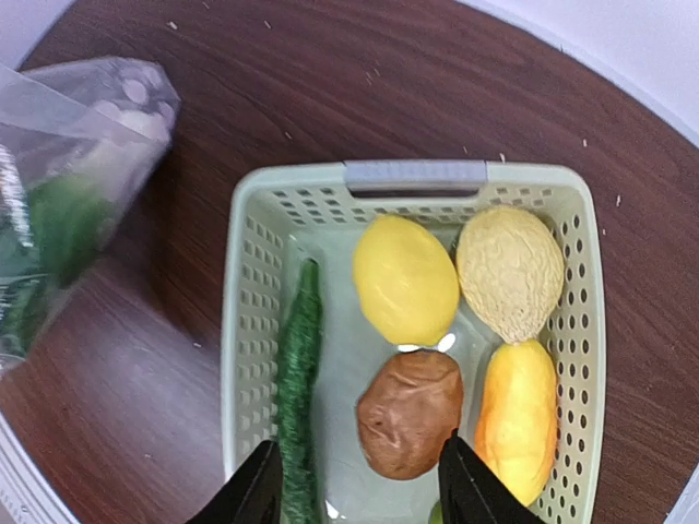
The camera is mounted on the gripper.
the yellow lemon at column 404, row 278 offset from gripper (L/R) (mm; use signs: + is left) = -27
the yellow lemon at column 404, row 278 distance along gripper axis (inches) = 5.1
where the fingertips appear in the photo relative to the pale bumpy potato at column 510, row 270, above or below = below
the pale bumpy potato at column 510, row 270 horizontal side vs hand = right
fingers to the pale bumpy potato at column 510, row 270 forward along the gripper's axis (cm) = 11.3
